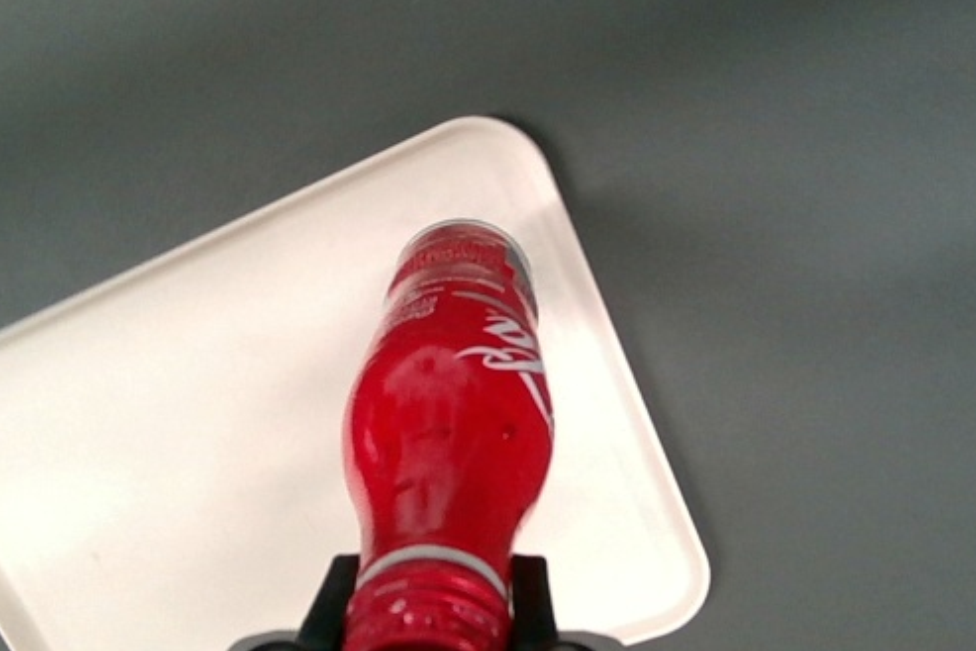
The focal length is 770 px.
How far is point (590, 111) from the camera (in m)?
0.332
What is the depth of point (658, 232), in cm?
34.1
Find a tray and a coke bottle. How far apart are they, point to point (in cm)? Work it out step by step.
Tray: pixel (121, 460), depth ≈ 39.6 cm
Coke bottle: pixel (448, 420), depth ≈ 15.2 cm
Gap in the image plane ≈ 18.6 cm
Depth gap = 39.6 - 15.2 = 24.4 cm
Total distance = √(gap in the image plane² + depth gap²) = √(18.6² + 24.4²) = 30.7 cm
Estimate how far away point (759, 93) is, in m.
0.324
